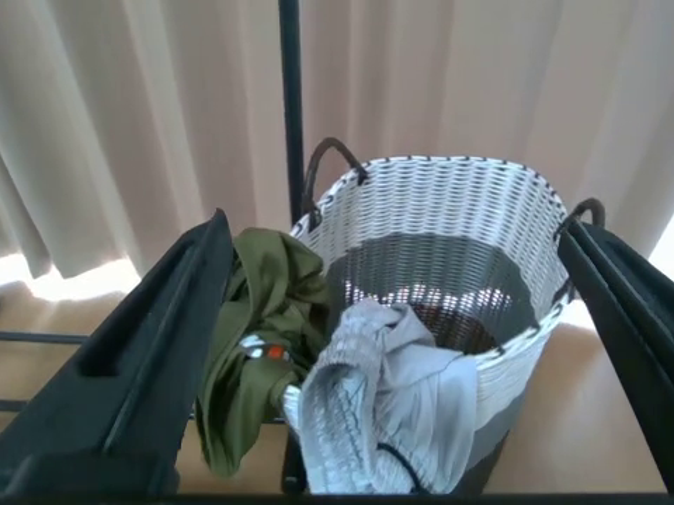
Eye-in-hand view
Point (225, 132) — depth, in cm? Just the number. 90.7
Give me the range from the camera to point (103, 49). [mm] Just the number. 815
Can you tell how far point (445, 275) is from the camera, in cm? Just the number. 82.6
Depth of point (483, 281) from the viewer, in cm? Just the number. 78.1
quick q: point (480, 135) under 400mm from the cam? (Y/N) N
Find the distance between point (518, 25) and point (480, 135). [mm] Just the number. 202
